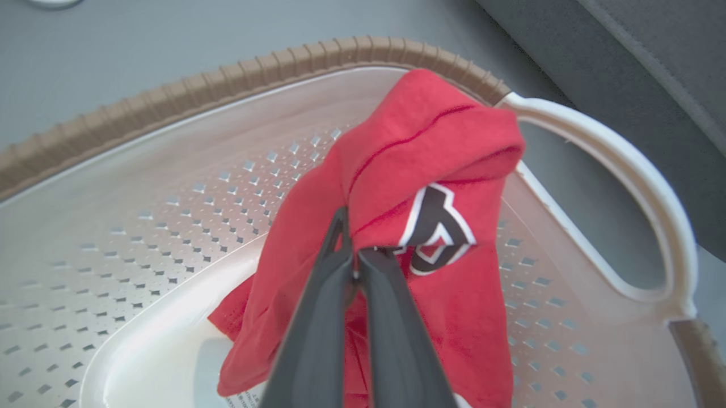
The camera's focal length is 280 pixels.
Tell me how far it is between point [466, 17] and the basket near [169, 96]. Answer: Estimated: 16.9 in.
What's the 3D distance point [216, 283] to point [216, 297]? Answer: About 0.4 in.
State how much farther from the camera point [466, 17] is than the basket near [169, 96]. Answer: Approximately 11.8 in.
Give an estimate of the distance between point [115, 128] and point [550, 18]. Answer: approx 13.9 in
From the camera's point of view, which is nearer: point [216, 297] or point [611, 368]? Answer: I'd say point [611, 368].
Answer this for the image: point [115, 128] closer to the camera than point [524, 42]? Reply YES or NO. Answer: YES
What is the Euclidean distance between point [611, 368] and point [524, 42]? Answer: ~12.7 in
